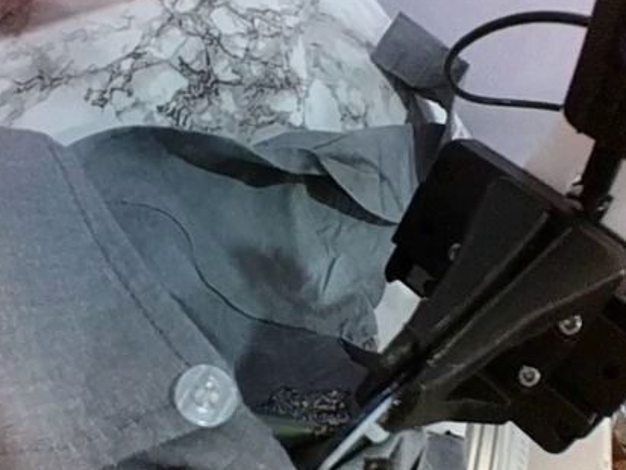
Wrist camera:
<question>what is distance of the spot at pixel (94, 290) to the camera
(Unit: inches) No need to be exact. Answer in a sentence.</question>
<answer>The spot at pixel (94, 290) sits about 4 inches away.</answer>
<question>Along the viewing direction, how far away is the spot at pixel (67, 285)? (Unit: inches) No need to be exact. Answer in a sentence.</question>
<answer>The camera is 4 inches from the spot at pixel (67, 285).</answer>
<question>Is the spot at pixel (419, 269) more distant from the camera than 4 inches?</question>
<answer>Yes.</answer>
<question>What's the distance from my viewpoint to the spot at pixel (432, 82)? (Unit: inches) No need to be exact. Answer in a sentence.</question>
<answer>The depth is 18 inches.</answer>
<question>Estimate how far from the lens the spot at pixel (267, 43) is. (Unit: inches) No need to be exact. Tell me briefly.</question>
<answer>14 inches.</answer>
<question>Is the gap between the camera and the spot at pixel (261, 5) smaller than 19 inches?</question>
<answer>Yes.</answer>
